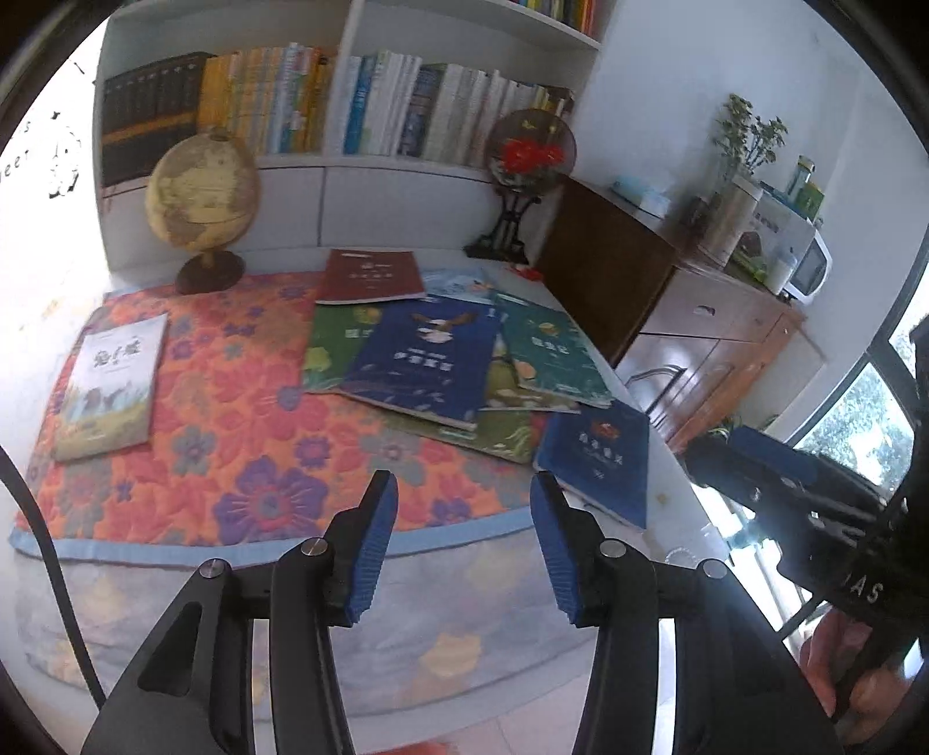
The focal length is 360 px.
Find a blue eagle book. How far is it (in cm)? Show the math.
Location: (424, 363)
Edges: (368, 338), (487, 370)
Apparent size = √((487 - 368)² + (370 - 338)²) = 123 px
Physical size ≈ 15.9 cm
Depth = focal length · physical size / apparent size = 360 · 15.9 / 123 = 46.5 cm
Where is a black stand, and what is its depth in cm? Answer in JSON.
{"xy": [501, 245], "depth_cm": 76.8}
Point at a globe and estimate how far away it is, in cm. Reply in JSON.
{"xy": [201, 197], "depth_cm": 33.6}
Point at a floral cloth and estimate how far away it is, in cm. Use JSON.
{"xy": [247, 457], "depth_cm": 30.6}
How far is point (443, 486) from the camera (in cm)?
35.0
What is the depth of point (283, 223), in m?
0.58
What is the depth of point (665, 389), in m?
0.83
